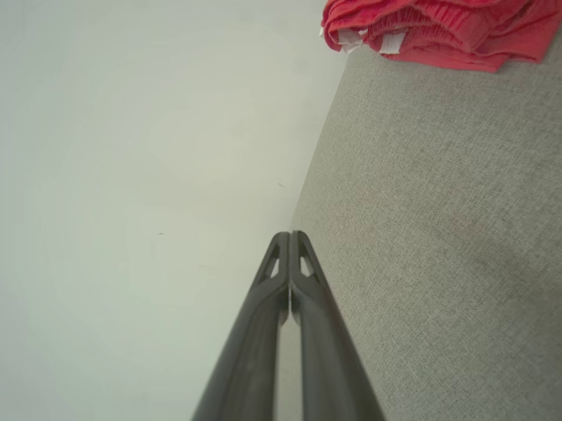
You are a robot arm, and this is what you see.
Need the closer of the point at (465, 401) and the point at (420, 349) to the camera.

point at (465, 401)

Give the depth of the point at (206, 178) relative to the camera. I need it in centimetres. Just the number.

52.1

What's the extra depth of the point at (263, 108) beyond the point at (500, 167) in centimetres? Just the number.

35.2

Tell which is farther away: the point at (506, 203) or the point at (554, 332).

point at (506, 203)

